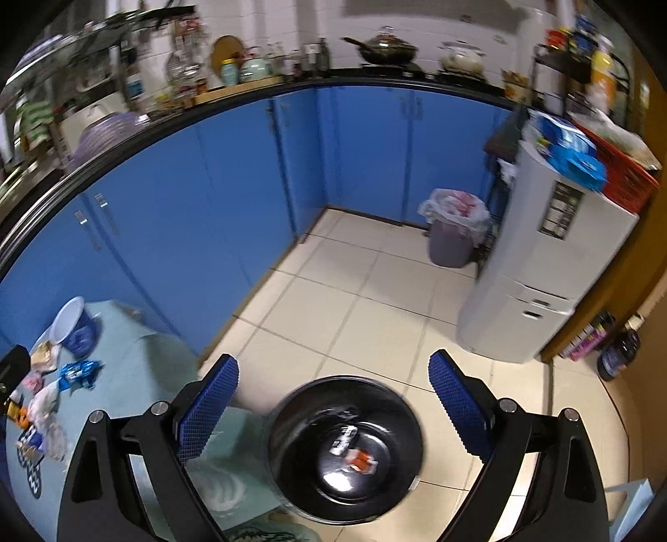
Input: How far from the surface at (334, 144) is the black bin at (346, 447)? In cm, please. A rough figure will do. Digits only.
Output: 128
Input: How far from the surface at (130, 247) is the surface at (434, 304)? In cm, please. A rough figure will do. Digits only.
Output: 108
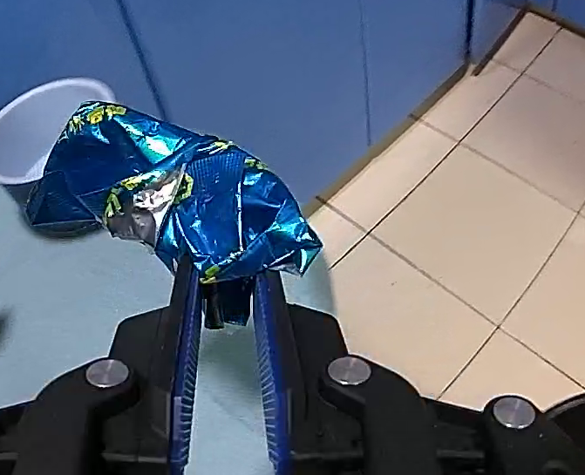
Input: How far from the surface at (405, 89) is the crumpled blue foil wrapper at (166, 188)? In cm, please. A rough figure will do. Digits only.
Output: 99
Input: How far from the surface at (381, 84) is the surface at (529, 273)? In cm, please. A rough figure will do. Digits only.
Output: 44
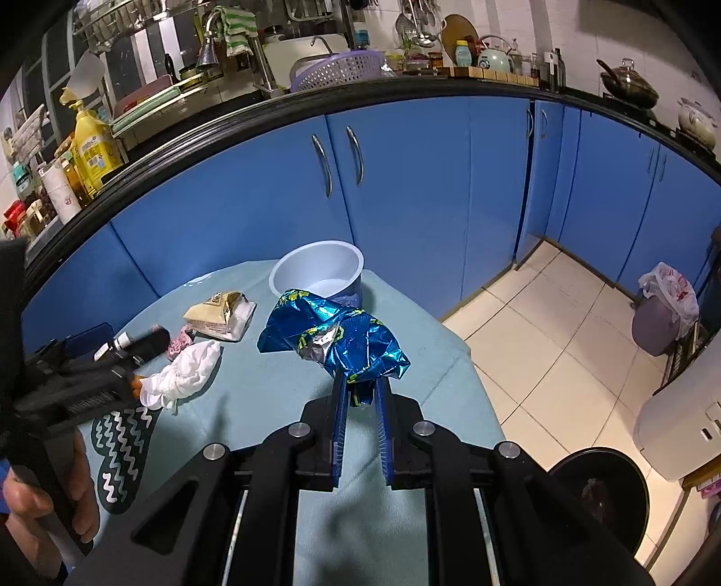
Input: How far from the bench at (428, 343) is the crumpled blue foil wrapper at (334, 336)? In cm, please. A rough figure will do. Digits only.
Output: 13
Input: How far from the surface at (343, 337) is the surface at (144, 366)? In cm, please. A rough figure will do. Digits only.
Output: 30
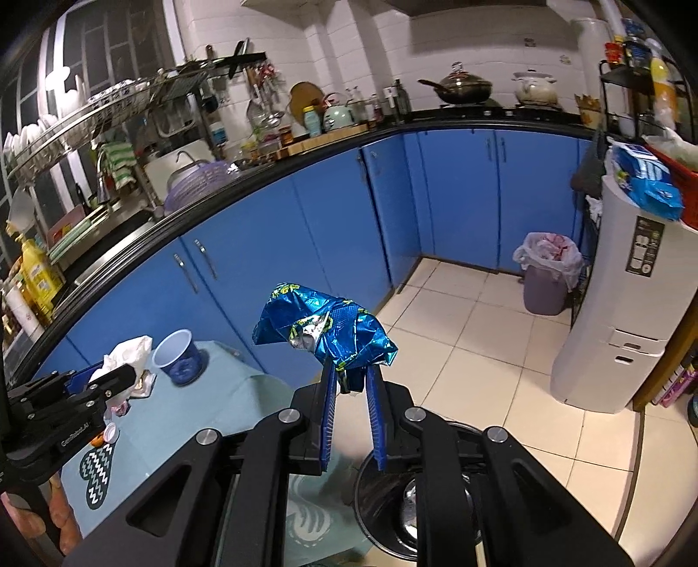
Input: How far from the black round trash bin at (393, 514) is the shiny blue foil wrapper at (322, 332)? In cm, please. A rough figure will do. Digits only.
Output: 56
Input: How far from the towel at (126, 356) is the surface at (165, 441)? In cm, please. A rough figure will do. Digits only.
Output: 20
